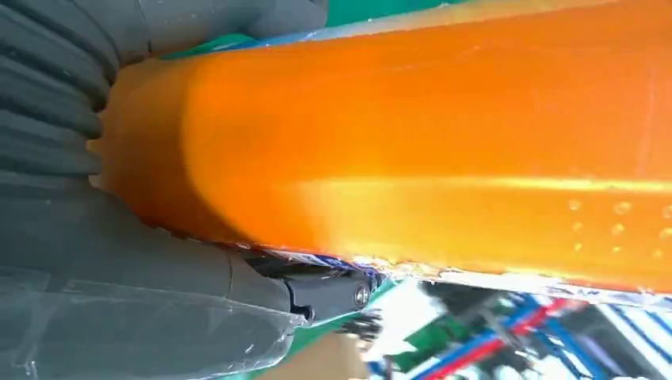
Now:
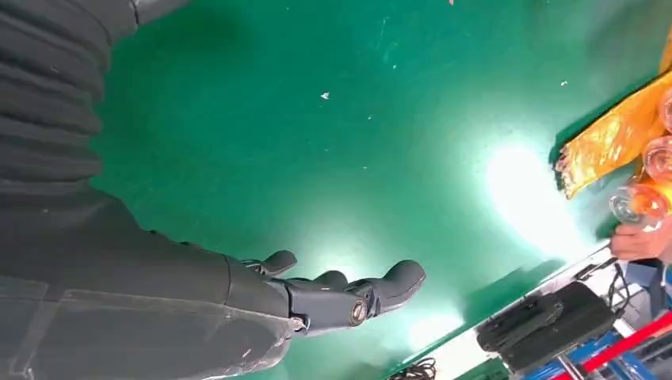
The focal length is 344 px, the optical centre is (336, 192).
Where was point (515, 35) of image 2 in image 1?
out of view
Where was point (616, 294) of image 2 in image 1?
hidden
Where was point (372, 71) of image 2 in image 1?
out of view
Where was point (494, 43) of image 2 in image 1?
out of view
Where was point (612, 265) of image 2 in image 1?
hidden
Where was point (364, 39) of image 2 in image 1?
out of view
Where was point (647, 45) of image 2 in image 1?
out of view
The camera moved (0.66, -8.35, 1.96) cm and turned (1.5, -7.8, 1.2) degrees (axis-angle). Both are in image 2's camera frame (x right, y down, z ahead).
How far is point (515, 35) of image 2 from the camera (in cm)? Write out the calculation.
Match in image 1: out of view, so can't triangulate
Depth by eye ≈ 22.3 cm
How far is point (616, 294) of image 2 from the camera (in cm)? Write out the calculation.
Match in image 1: hidden, so can't triangulate
Depth by eye ≈ 102.2 cm
